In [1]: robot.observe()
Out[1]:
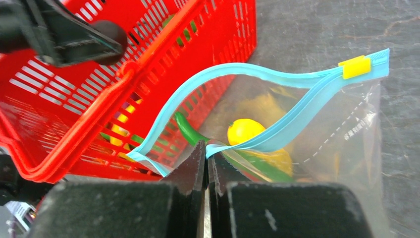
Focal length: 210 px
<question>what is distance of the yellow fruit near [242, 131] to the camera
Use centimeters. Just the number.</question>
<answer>24.8</answer>
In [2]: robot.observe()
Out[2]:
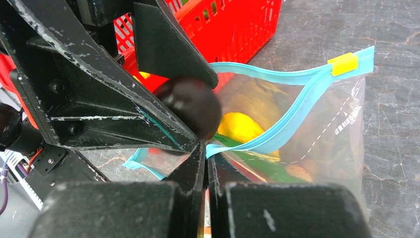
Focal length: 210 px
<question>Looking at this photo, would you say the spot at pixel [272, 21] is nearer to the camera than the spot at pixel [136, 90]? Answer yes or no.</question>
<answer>No.</answer>
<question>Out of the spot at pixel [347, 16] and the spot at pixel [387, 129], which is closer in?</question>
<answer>spot at pixel [387, 129]</answer>
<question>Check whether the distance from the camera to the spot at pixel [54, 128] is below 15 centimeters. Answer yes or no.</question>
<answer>Yes.</answer>
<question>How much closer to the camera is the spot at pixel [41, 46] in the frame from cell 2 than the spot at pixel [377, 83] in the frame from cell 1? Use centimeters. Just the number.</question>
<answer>27.6</answer>
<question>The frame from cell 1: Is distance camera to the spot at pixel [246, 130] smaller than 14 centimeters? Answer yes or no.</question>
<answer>No.</answer>
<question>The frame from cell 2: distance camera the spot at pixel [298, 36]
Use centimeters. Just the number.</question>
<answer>47.0</answer>
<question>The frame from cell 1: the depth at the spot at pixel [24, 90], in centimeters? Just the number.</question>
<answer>40.9</answer>
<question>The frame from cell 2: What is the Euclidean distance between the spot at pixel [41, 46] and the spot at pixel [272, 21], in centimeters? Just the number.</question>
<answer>42.8</answer>
